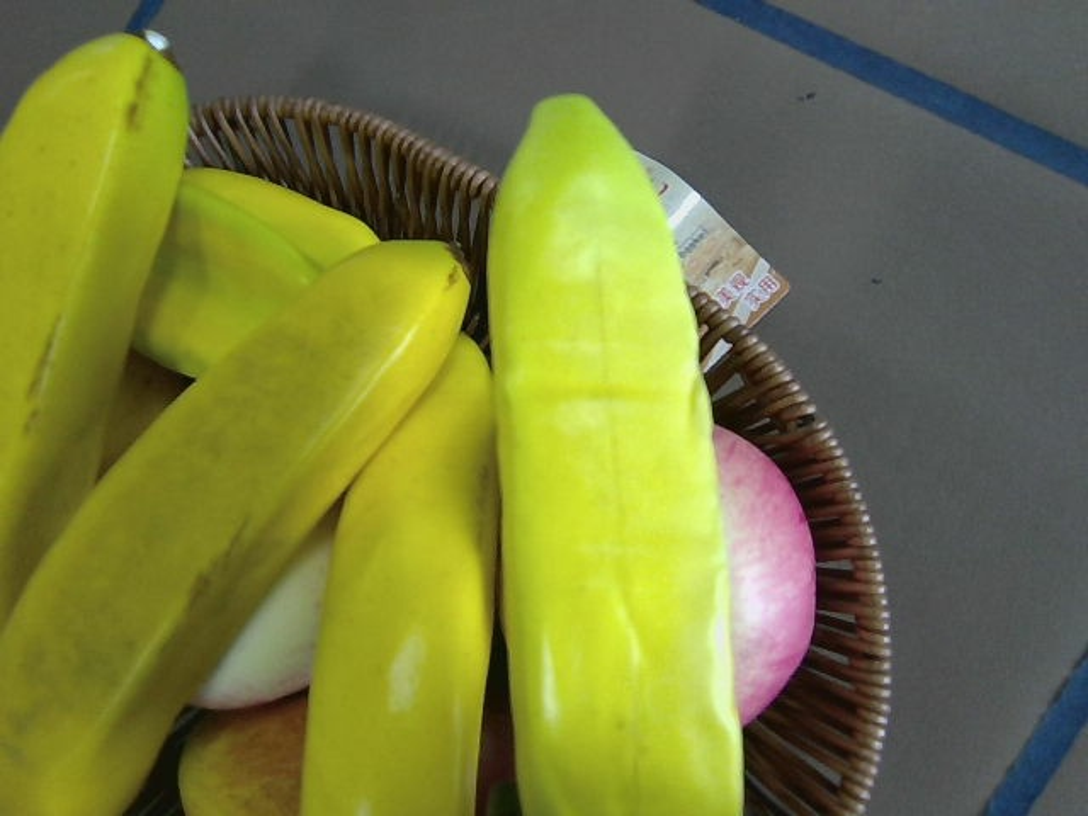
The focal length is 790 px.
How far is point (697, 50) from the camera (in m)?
0.264
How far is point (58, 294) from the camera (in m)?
0.182
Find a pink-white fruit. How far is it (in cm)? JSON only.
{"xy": [772, 560], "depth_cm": 17.2}
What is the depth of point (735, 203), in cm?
25.7
